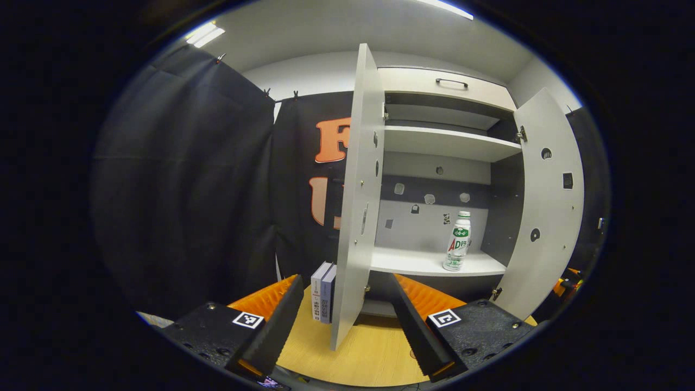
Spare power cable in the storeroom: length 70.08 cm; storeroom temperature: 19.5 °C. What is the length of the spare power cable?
70.08 cm

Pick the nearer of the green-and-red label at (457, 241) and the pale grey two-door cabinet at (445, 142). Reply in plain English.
Of the green-and-red label at (457, 241) and the pale grey two-door cabinet at (445, 142), the camera is closer to the green-and-red label.

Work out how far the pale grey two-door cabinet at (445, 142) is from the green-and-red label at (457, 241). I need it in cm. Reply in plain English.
Between the pale grey two-door cabinet at (445, 142) and the green-and-red label at (457, 241), the distance is 36.3 centimetres.

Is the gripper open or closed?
It's open.

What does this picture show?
It shows a gripper in front of an open cabinet with a single bottle on one of its shelves.

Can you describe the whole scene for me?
A wide-angle view shows a light-coloured cabinet with its doors open and a white bottle with green and red print on a shelf inside. Two black-and-orange gripper fingers reach in from the bottom, above a wooden surface. Black curtains hang on the left, with large orange lettering partly hidden behind a cabinet door.

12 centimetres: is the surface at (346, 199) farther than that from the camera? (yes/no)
Yes

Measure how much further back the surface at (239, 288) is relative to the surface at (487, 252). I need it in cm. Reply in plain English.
The surface at (239, 288) is more remote from the camera than the surface at (487, 252) by 18.1 centimetres.

